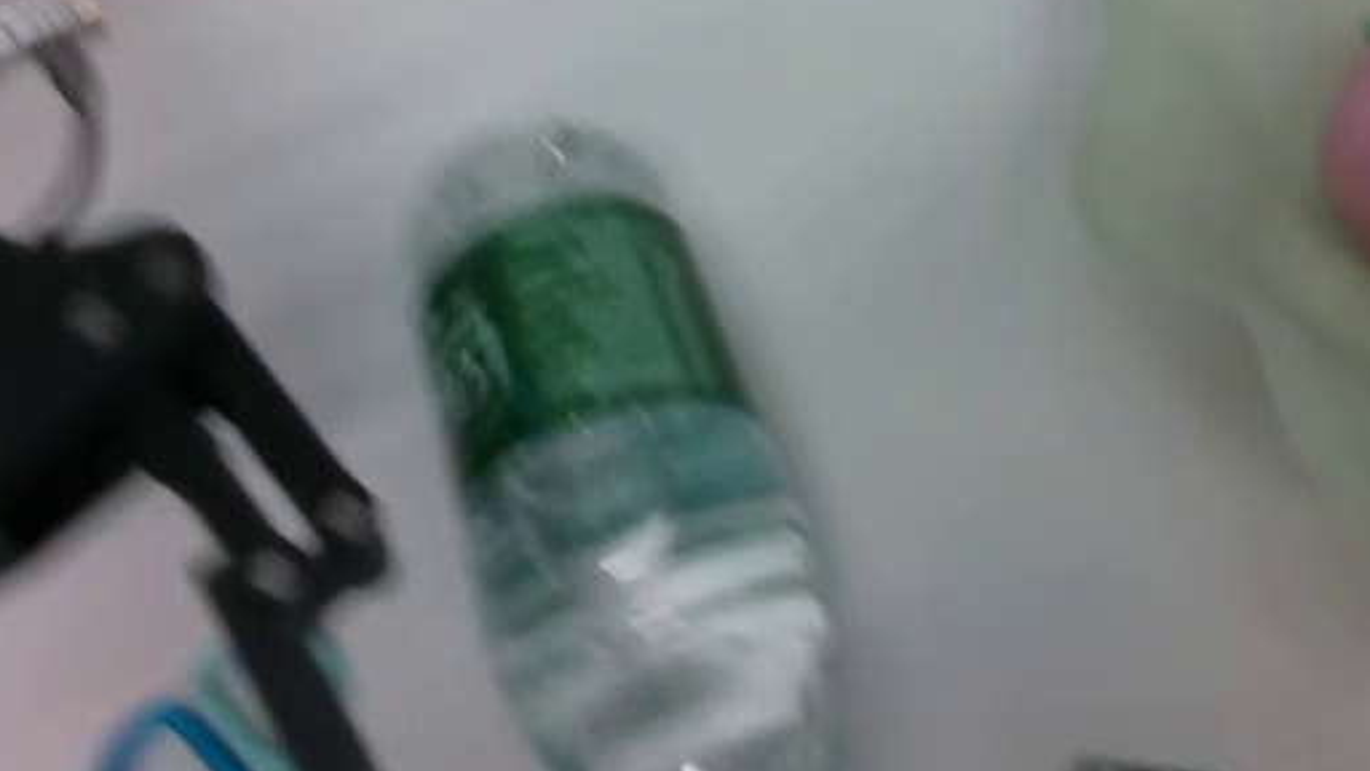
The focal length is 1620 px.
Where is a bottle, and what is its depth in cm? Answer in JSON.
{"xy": [627, 512], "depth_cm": 27.6}
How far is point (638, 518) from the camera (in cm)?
27.5
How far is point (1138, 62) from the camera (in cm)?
32.5
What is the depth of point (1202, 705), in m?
0.291
